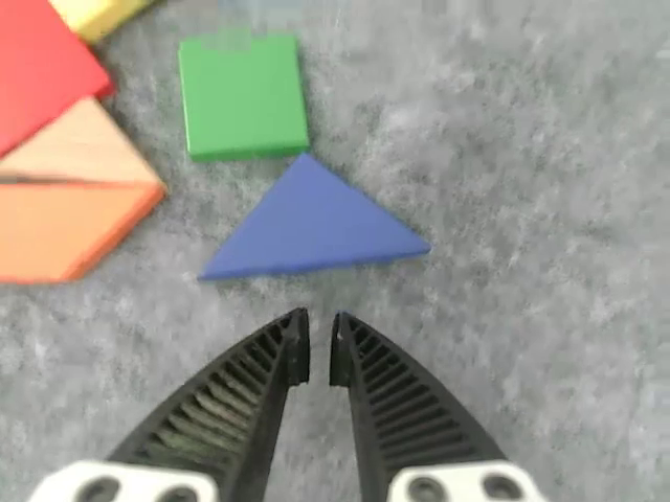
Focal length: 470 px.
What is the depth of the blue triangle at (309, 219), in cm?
13.9
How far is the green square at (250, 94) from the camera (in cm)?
14.2
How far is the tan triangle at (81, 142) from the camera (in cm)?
13.8
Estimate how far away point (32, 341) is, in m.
0.131
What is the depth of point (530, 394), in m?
0.144
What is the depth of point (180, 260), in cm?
13.8
